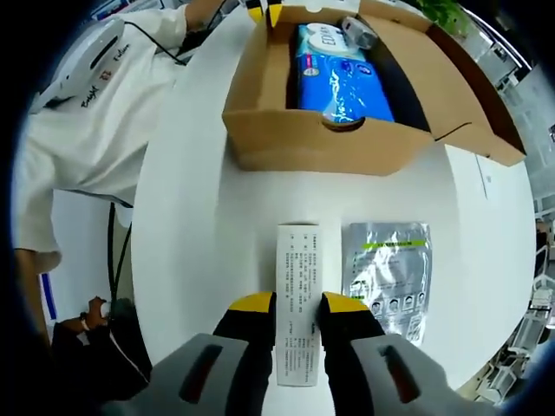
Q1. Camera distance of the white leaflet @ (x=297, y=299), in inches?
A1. around 3.7 in

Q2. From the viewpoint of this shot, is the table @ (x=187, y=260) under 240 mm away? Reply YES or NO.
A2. YES

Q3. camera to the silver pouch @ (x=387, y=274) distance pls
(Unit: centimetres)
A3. around 16.6 cm

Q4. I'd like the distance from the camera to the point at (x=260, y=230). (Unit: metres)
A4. around 0.179 m

